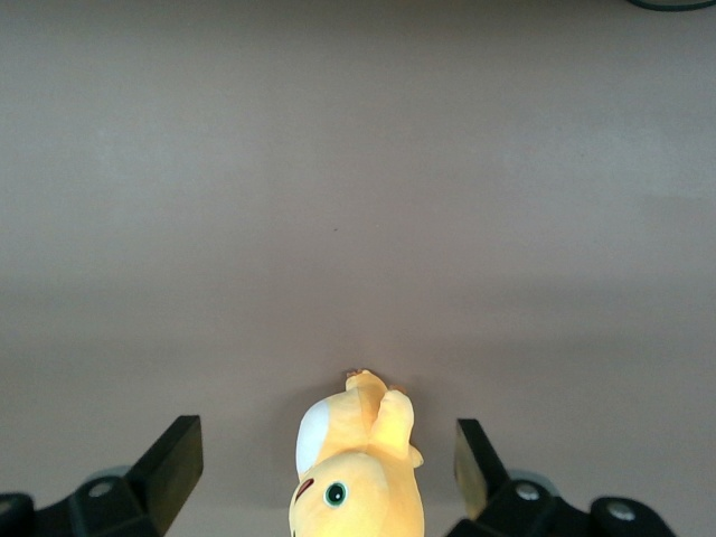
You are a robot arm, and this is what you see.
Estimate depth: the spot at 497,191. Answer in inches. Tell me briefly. Estimated at 20.4 inches.
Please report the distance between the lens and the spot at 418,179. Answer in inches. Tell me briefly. 20.3 inches or so.
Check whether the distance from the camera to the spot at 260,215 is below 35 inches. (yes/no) yes
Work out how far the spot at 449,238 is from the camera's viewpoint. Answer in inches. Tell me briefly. About 20.6 inches.
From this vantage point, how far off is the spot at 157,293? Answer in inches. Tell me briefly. 21.3 inches or so.
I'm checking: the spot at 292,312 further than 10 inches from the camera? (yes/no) yes
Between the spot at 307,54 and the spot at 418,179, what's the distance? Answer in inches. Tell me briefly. 7.4 inches
